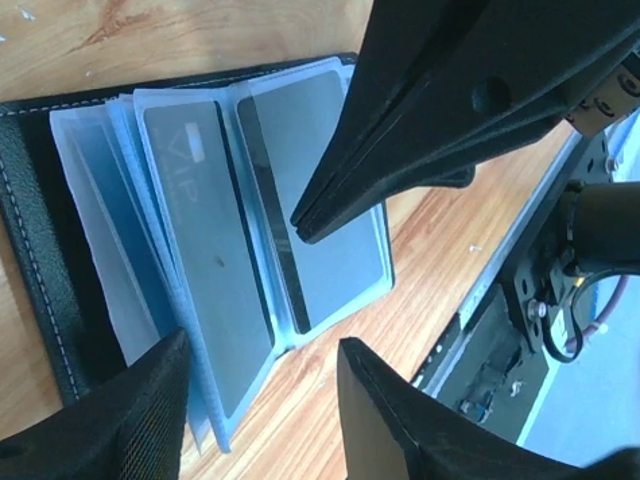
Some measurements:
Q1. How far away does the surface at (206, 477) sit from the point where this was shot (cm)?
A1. Approximately 19.3 cm.

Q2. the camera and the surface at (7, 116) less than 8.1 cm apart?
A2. No.

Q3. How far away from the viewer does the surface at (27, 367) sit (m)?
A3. 0.147 m or so.

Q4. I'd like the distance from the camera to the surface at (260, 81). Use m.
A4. It's about 0.195 m away.

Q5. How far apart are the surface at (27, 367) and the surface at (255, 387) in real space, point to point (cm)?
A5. Estimated: 6.6 cm.

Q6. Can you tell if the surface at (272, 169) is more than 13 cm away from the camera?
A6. Yes.

